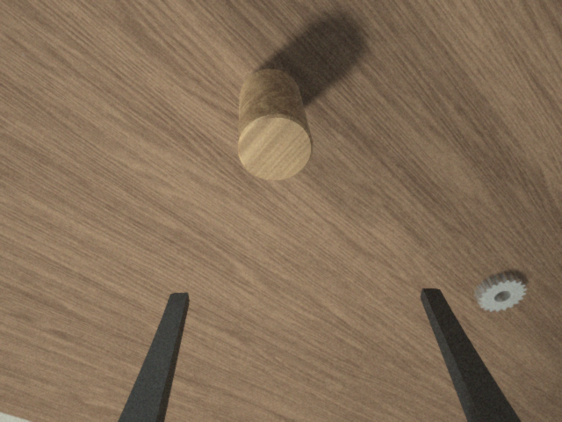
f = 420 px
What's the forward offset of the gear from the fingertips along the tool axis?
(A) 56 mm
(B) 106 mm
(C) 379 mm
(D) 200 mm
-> (D)
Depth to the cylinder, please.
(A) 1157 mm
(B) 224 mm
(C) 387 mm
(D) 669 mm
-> (B)
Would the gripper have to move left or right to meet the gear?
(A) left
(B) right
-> (B)
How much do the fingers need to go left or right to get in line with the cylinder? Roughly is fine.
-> 11 mm left
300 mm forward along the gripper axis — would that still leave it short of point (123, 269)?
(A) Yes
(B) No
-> (B)
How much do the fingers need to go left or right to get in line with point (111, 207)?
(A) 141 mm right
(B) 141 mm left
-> (B)
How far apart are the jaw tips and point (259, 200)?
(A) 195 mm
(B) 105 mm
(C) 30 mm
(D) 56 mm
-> (A)
